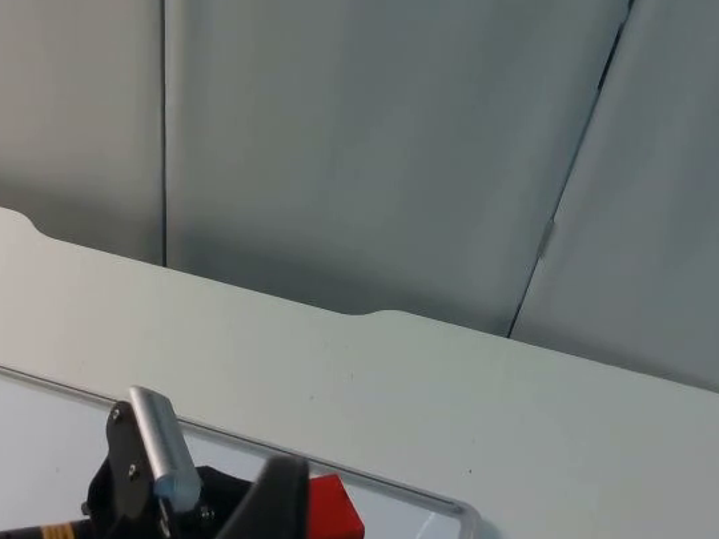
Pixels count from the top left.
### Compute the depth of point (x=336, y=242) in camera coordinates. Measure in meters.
Approx. 0.869 m

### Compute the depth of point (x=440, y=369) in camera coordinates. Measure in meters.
Approx. 0.801 m

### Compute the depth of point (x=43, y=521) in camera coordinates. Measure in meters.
Approx. 0.584 m

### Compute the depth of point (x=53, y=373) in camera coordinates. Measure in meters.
Approx. 0.712 m

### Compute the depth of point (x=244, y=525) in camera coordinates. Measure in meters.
Approx. 0.091 m

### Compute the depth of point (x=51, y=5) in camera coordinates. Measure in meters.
Approx. 0.797 m

